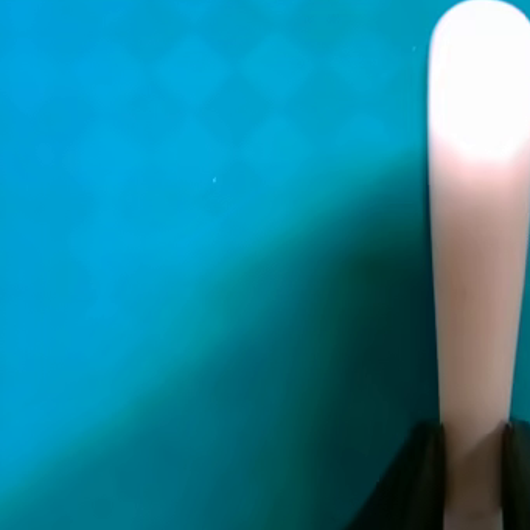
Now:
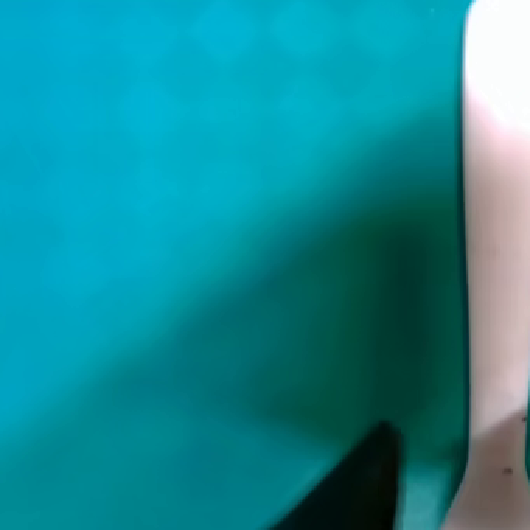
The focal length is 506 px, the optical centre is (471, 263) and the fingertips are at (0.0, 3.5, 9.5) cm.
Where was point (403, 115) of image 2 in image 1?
[376, 159]
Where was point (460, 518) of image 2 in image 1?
out of view
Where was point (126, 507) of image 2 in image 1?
out of view
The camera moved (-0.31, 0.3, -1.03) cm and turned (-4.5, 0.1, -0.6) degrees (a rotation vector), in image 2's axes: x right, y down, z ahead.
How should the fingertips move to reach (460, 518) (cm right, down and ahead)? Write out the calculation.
Same point in image 1: out of view, so can't triangulate
Estimated depth: about 11.1 cm
Right of the camera = (x - centre x) * depth / focal length = (460 - 471) * 11.1 / 506 = -0.2 cm
Down from the camera = (y - centre y) * depth / focal length = (518 - 263) * 11.1 / 506 = 5.6 cm
Offset = (right, down, depth) - fingertips = (-0.2, 5.6, 11.1) - (0.0, 3.5, 9.5) = (-0.2, 2.1, 1.6) cm
Between the fingers? no
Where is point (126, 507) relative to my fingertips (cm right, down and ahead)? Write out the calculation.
Same point in image 1: out of view, so can't triangulate
Estimated depth: about 11.6 cm
Right of the camera = (x - centre x) * depth / focal length = (126 - 471) * 11.6 / 506 = -7.9 cm
Down from the camera = (y - centre y) * depth / focal length = (507 - 263) * 11.6 / 506 = 5.6 cm
Offset = (right, down, depth) - fingertips = (-7.9, 5.6, 11.6) - (0.0, 3.5, 9.5) = (-7.9, 2.1, 2.1) cm
Between the fingers? no
